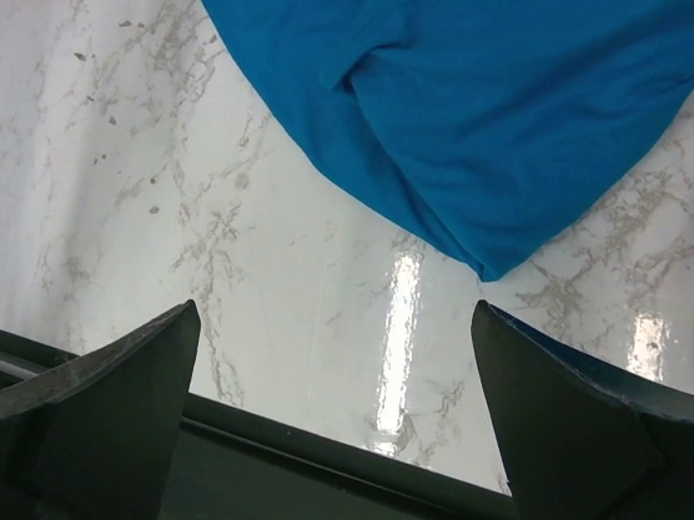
I need to move sideways to line up with the cloth at (476, 91), and the move is 0.076 metres right.
